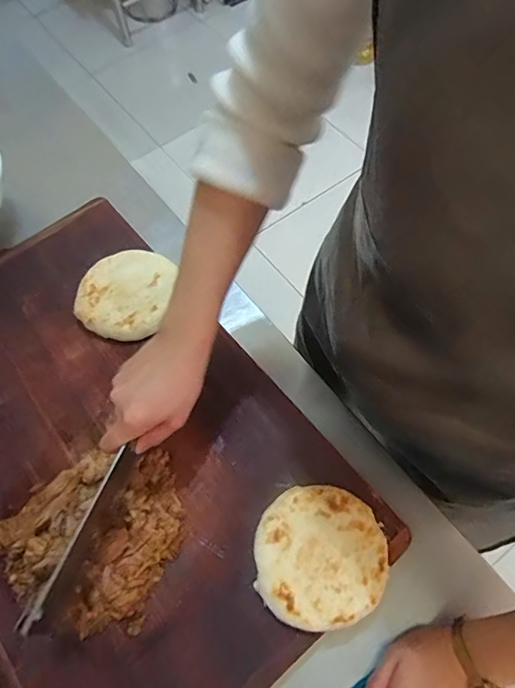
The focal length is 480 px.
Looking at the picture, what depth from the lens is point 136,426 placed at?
409 mm

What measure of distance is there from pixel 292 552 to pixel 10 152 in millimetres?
731

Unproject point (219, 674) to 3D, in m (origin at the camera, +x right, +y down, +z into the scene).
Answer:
(-0.034, 0.288, 0.417)

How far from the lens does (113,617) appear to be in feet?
1.43

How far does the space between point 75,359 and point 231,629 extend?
13.24 inches

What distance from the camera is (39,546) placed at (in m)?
0.46

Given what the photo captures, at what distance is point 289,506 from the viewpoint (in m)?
0.46

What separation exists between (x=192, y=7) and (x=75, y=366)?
2.21 m

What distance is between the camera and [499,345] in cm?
24.9

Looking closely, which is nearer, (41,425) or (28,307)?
(41,425)

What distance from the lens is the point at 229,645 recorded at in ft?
1.40

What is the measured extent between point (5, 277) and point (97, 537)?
366 mm

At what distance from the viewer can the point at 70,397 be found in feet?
1.80

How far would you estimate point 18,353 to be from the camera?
0.57 meters

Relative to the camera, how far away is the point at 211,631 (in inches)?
17.10

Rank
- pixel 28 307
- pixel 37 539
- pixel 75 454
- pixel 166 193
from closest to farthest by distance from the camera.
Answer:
pixel 37 539, pixel 75 454, pixel 28 307, pixel 166 193

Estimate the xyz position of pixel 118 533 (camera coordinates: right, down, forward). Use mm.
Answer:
(-134, 183, 461)

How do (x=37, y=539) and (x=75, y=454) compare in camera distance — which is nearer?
(x=37, y=539)

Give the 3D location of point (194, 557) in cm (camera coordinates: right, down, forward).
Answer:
(-6.1, 20.7, 46.3)

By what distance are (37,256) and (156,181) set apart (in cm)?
122.2

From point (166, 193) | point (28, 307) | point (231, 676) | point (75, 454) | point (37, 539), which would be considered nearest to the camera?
point (231, 676)

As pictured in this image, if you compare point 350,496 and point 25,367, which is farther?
point 25,367

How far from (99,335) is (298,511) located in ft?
1.00
